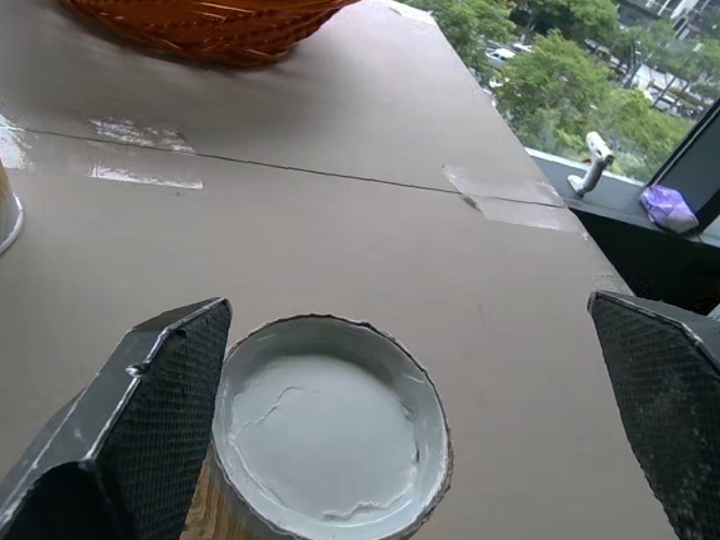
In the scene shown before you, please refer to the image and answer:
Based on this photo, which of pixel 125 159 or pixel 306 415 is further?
pixel 125 159

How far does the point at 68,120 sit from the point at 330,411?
0.232 metres

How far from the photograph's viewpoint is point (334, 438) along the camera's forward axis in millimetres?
116

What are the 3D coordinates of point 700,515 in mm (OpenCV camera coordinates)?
(47, 34, 69)

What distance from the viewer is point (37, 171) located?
0.747ft

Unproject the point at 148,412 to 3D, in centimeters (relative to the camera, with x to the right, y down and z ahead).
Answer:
(-2.8, 1.9, 6.8)

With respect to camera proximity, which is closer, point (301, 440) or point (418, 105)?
point (301, 440)

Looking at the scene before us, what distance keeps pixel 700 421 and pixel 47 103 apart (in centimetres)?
31.3

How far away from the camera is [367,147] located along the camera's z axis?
349mm

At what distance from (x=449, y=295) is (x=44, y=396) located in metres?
0.186

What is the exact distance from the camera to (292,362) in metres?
0.127

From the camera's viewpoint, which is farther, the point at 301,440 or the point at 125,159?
the point at 125,159

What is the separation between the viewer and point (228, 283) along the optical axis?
0.722ft

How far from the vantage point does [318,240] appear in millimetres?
262

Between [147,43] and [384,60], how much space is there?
236mm

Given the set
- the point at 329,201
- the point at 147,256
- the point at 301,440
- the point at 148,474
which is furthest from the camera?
the point at 329,201

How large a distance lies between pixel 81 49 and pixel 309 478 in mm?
316

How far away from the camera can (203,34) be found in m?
0.320

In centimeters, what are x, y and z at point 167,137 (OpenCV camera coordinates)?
(-10.7, -7.4, 27.7)

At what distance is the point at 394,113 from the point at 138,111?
19.9cm

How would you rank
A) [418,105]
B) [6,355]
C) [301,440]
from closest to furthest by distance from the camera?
[301,440] < [6,355] < [418,105]

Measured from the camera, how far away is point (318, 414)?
119 mm

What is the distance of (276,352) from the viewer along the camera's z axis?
12.7 centimetres
